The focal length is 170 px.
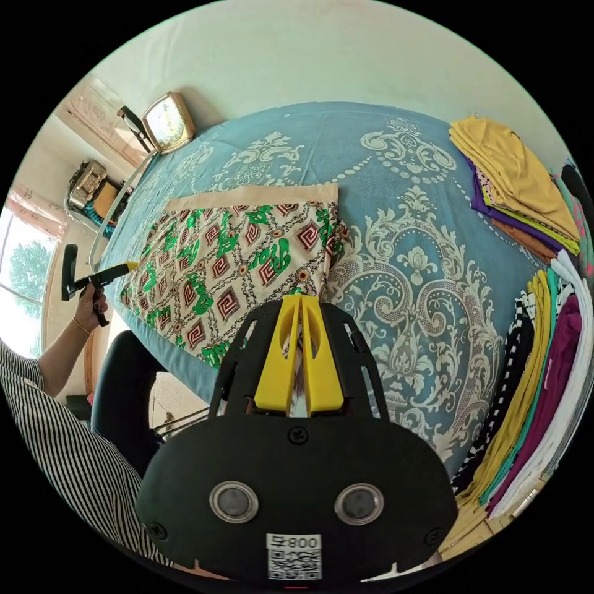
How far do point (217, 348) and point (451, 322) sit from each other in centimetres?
42.5

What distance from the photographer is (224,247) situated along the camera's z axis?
0.363 metres

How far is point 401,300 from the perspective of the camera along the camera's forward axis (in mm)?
254

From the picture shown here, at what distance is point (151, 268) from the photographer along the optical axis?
1.460 ft

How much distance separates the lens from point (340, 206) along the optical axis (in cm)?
31.9

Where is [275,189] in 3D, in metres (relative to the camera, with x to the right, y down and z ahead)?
(-0.059, -0.266, 0.363)

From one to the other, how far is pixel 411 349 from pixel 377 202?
287 mm

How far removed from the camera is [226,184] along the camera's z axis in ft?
1.458

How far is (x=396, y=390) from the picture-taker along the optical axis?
223 mm

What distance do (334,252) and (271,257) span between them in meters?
0.117

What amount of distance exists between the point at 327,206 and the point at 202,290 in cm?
32.1

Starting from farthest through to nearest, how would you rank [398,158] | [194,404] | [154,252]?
[194,404]
[154,252]
[398,158]

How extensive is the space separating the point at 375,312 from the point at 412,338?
0.076m

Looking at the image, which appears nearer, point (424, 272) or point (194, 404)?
point (424, 272)

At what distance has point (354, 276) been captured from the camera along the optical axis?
11.09 inches

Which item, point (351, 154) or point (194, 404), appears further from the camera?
point (194, 404)

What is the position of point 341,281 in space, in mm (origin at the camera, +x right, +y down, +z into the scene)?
(70, -33, 287)

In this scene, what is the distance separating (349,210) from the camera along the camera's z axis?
31.2 centimetres

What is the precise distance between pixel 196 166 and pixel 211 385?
859 mm

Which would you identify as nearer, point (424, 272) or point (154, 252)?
point (424, 272)

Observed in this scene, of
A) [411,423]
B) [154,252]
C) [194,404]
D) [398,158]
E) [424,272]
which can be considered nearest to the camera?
[411,423]

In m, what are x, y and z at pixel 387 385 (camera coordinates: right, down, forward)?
(0.136, 0.131, 0.228)

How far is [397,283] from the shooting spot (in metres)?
0.261
